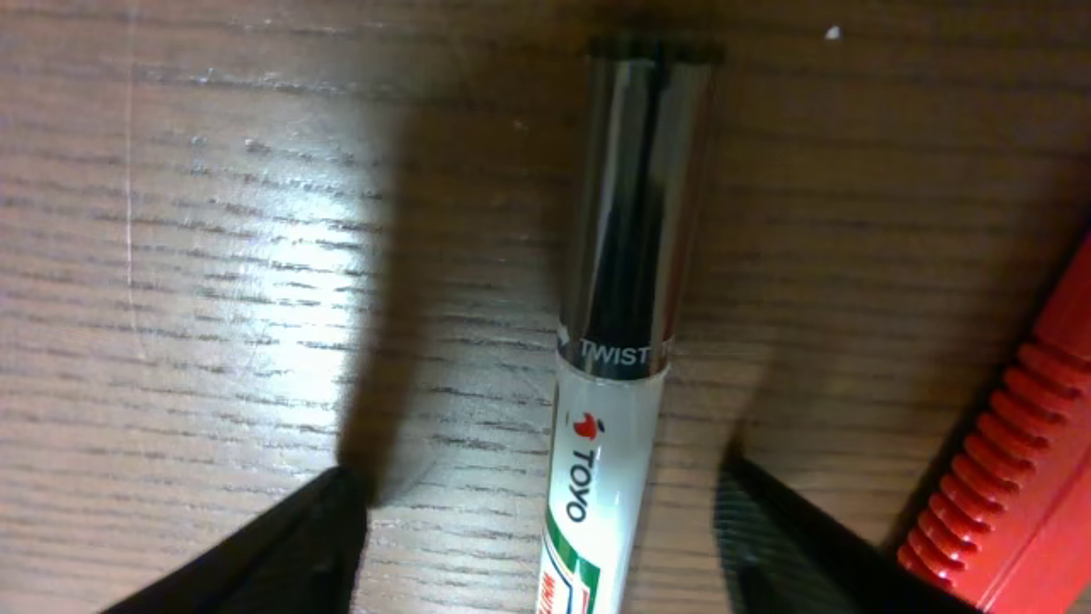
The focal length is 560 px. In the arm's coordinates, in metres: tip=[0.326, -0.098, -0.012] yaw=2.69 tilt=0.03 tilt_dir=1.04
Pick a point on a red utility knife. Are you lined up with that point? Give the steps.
Red utility knife: at (998, 544)
Spot straight below the gripper: (539, 507)
Gap right in the image ≈ 0.069 m
Gap up in the image ≈ 0.004 m
Image right, in the arm's axes = (cos(yaw), sin(yaw)) = (cos(2.69), sin(2.69)) = (-0.900, 0.436)
Image up, in the arm's axes = (-sin(yaw), cos(yaw)) = (-0.436, -0.900)
Move = gap right × image right + gap up × image up = 0.069 × (-0.900, 0.436) + 0.004 × (-0.436, -0.900) = (-0.064, 0.026) m
New position = tip + move = (0.326, -0.098) + (-0.064, 0.026) = (0.262, -0.072) m
Length of the move = √((-0.064)² + 0.026²) = 0.069 m
Lined up (within 0.02 m)? 0.069 ≥ 0.02, so no
